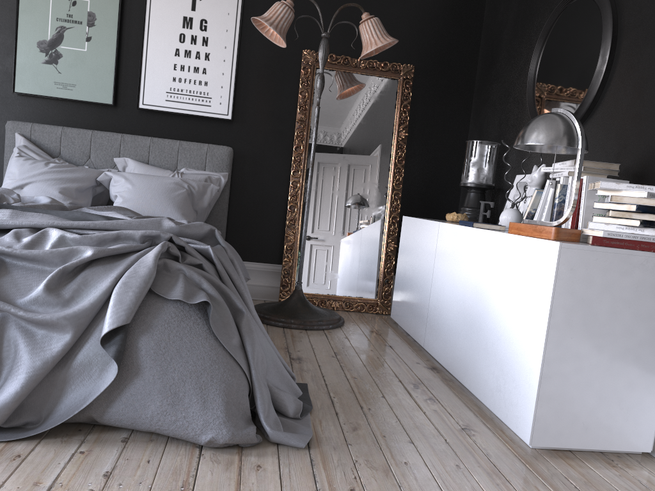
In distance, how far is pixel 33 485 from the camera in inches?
67.6

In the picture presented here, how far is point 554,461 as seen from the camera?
2294 mm

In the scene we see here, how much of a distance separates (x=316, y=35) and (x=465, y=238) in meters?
2.59

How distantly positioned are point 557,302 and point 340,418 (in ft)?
3.41

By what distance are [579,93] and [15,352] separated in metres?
3.19

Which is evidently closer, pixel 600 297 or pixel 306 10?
pixel 600 297

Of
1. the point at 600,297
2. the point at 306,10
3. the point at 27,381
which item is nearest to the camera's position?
the point at 27,381

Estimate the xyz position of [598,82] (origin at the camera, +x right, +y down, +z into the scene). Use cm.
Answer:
(150, -97, 314)

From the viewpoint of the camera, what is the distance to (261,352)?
2383 mm

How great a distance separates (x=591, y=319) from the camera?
2.29m

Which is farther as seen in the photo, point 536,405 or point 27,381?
point 536,405

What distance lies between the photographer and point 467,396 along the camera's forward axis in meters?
2.99

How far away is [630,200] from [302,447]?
164cm

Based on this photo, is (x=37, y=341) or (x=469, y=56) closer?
(x=37, y=341)

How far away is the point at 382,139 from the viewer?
495 cm

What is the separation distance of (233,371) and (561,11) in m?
3.09

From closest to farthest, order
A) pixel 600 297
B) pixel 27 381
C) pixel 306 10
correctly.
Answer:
pixel 27 381, pixel 600 297, pixel 306 10

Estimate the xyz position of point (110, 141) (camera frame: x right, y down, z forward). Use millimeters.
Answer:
(-1761, -935, 4598)

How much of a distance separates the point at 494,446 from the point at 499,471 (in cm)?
23

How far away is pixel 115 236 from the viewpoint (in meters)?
2.39

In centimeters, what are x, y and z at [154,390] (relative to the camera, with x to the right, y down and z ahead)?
(-63, 49, 208)

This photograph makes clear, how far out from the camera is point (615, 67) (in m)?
3.06

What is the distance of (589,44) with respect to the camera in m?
3.28
